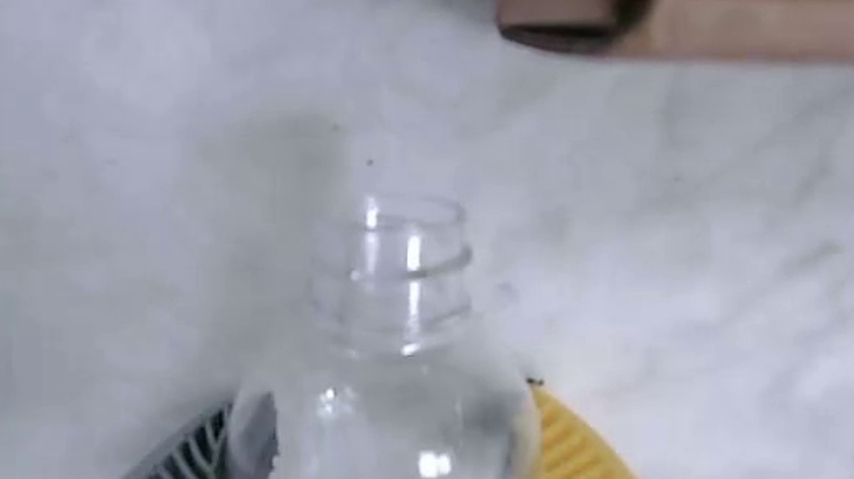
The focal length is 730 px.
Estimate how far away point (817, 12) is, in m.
0.05
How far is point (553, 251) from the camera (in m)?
0.12
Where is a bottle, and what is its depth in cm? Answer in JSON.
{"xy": [382, 427], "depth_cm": 13.1}
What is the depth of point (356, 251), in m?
0.12
